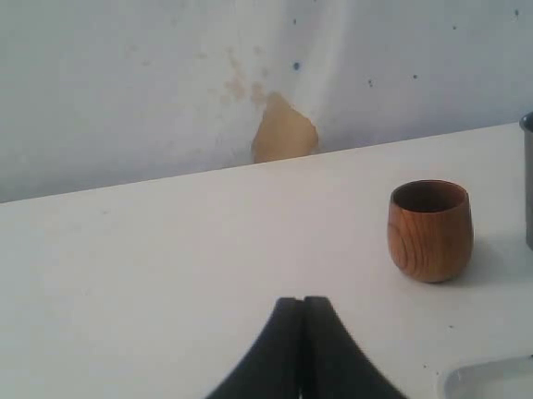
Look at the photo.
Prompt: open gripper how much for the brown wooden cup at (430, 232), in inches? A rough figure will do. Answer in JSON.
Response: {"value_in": 3}

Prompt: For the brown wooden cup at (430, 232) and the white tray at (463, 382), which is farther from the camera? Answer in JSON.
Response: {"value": "brown wooden cup"}

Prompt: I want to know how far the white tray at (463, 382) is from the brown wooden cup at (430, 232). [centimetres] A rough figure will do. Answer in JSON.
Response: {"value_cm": 12}

